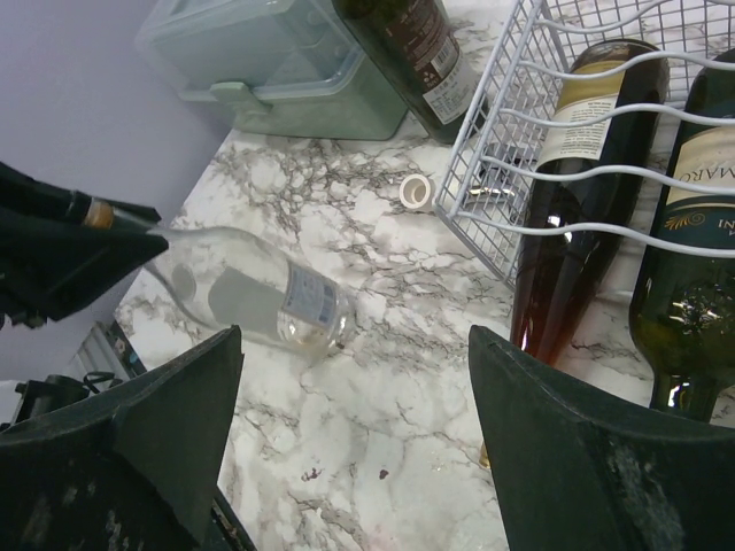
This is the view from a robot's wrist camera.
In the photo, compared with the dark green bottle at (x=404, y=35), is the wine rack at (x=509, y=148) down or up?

Down.

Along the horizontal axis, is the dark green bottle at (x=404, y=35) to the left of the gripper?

Nope.

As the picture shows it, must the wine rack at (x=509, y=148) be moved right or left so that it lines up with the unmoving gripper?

Left.

